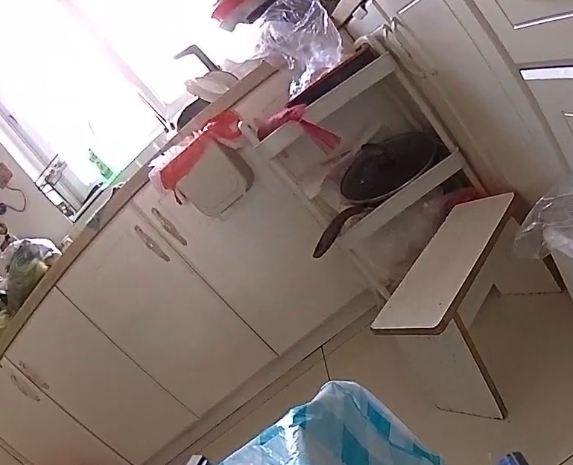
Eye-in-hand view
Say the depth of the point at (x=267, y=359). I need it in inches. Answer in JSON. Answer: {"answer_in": 55.1}
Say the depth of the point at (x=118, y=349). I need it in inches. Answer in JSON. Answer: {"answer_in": 53.8}
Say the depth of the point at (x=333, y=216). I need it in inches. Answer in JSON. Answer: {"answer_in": 45.5}
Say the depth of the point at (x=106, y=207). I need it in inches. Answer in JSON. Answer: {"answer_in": 49.4}
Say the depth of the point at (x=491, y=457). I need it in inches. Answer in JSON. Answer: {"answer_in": 26.3}
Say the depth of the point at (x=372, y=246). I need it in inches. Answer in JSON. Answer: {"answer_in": 42.1}
